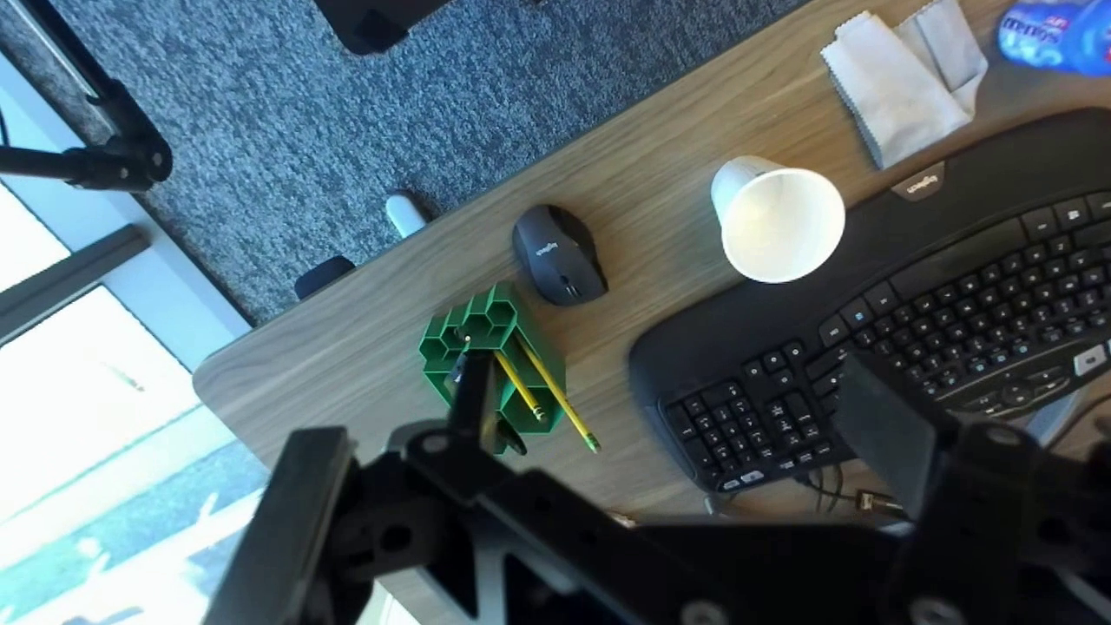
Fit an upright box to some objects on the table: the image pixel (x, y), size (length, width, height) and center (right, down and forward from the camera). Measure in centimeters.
1. white paper cup: [779, 224]; [8.5, 8.4, 10.6]; [16.9, -8.3, 51.9] cm
2. black computer mouse: [555, 249]; [9.6, 6.4, 3.9]; [0.5, -5.3, 57.6] cm

